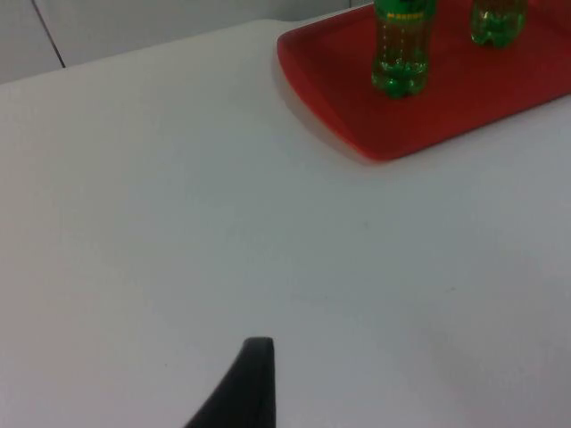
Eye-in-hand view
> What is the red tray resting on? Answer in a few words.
A white tabletop
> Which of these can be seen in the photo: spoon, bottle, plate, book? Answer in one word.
Bottle
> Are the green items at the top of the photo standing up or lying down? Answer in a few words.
Standing up
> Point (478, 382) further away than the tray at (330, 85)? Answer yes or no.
No.
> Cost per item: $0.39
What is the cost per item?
The cost per item is $0.39.
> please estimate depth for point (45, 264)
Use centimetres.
Somewhere near 50.8 cm.
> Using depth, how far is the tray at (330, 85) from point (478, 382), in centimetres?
Looks like 37.0 cm.
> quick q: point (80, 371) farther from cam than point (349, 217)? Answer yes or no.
No.
